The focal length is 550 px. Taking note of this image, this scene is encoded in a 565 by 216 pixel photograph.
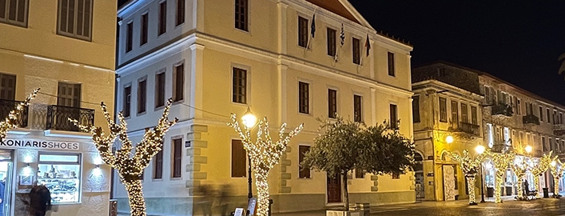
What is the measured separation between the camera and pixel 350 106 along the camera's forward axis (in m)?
34.3

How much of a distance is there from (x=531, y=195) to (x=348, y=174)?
21.9m

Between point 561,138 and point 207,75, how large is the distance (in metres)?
53.8

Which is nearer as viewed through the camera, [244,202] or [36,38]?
[36,38]

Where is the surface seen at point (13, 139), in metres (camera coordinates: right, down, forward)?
(-9.17, 1.07, 20.08)

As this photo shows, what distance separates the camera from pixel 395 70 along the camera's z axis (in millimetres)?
38817

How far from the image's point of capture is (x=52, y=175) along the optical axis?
21020 mm

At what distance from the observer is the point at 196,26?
2611 centimetres

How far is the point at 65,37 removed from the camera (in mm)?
21842

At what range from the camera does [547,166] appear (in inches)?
1710

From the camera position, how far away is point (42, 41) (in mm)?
21199

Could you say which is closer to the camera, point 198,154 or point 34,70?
point 34,70

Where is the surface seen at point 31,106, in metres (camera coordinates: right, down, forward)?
(-8.78, -0.09, 20.48)

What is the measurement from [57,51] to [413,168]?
53.3 ft

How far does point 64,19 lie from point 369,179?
20133mm

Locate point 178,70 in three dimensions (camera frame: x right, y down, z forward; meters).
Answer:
(-4.96, -1.82, 27.39)

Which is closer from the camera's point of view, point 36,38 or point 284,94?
point 36,38

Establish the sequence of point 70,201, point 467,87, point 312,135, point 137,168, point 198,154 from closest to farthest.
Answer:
point 137,168 → point 70,201 → point 198,154 → point 312,135 → point 467,87

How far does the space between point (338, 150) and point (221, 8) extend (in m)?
9.57

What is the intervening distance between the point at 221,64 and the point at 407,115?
17.1 meters

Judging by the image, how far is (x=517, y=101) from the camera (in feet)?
184

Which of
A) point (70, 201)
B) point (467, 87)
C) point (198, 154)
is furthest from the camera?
point (467, 87)

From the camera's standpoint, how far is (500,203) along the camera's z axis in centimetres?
3485
